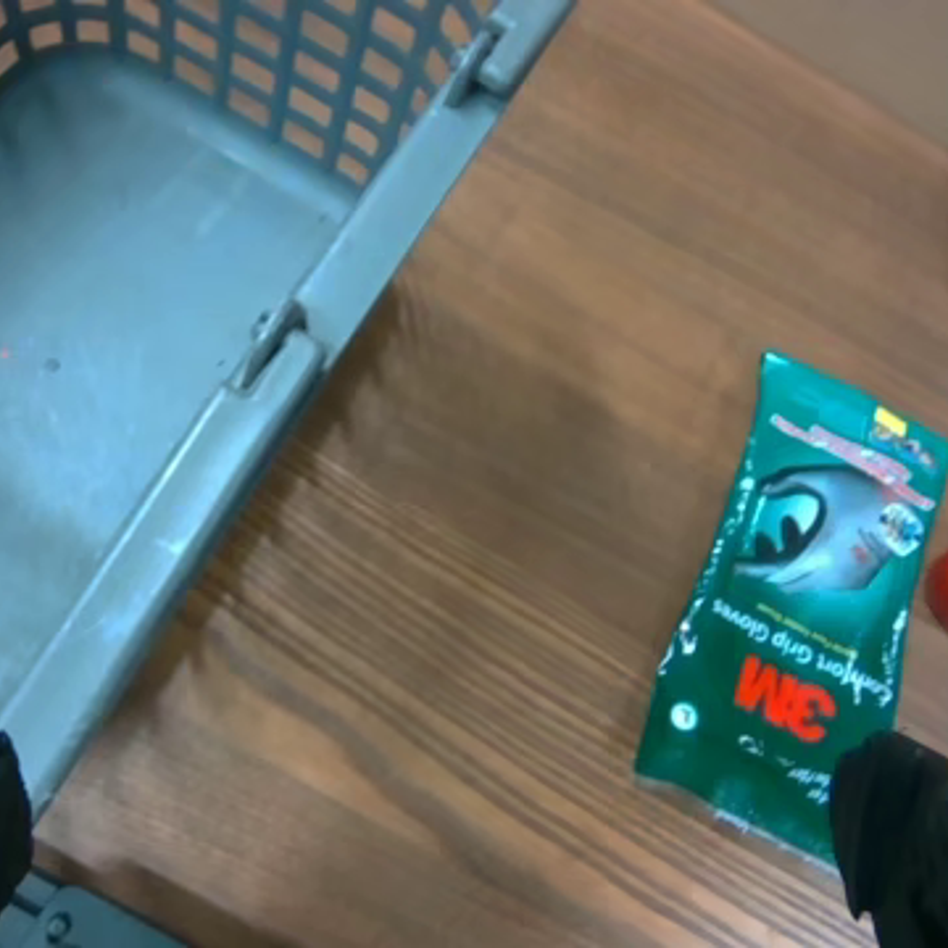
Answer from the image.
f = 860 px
The green pouch is positioned to the gripper's right.
The green pouch lies ahead of the gripper tips, along the gripper axis, by 309mm.
